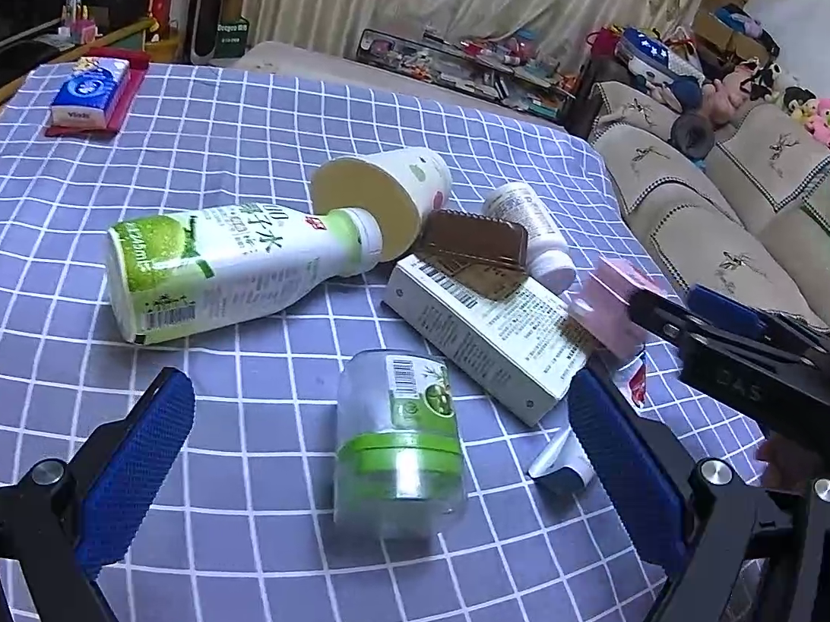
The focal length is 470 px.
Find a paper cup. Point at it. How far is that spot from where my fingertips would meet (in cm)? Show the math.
Where the fingertips would meet: at (374, 368), depth ≈ 13.1 cm
Paper cup: at (380, 194), depth ≈ 27.6 cm
Ahead = object depth − fingertip depth = 27.6 − 13.1 = 14.5 cm
Right of the fingertips ≈ 0.3 cm
Down from the fingertips ≈ -6.5 cm
Distance = √(ahead² + right² + down²) = √(14.5² + 0.3² + (-6.5)²) = 15.9 cm
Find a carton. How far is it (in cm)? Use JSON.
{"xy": [608, 301], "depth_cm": 23.5}
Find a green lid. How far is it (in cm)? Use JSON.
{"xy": [399, 445], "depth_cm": 15.8}
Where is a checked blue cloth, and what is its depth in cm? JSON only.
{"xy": [0, 354], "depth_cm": 17.1}
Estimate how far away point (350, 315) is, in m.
0.265
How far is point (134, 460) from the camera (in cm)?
7.6
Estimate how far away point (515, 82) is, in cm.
245.8
